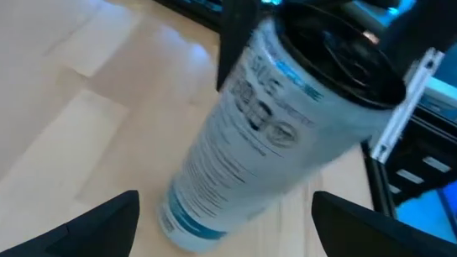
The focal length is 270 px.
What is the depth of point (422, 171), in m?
0.468
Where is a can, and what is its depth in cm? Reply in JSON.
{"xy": [307, 102], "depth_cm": 8.8}
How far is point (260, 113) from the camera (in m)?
0.100
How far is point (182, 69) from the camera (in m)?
0.311
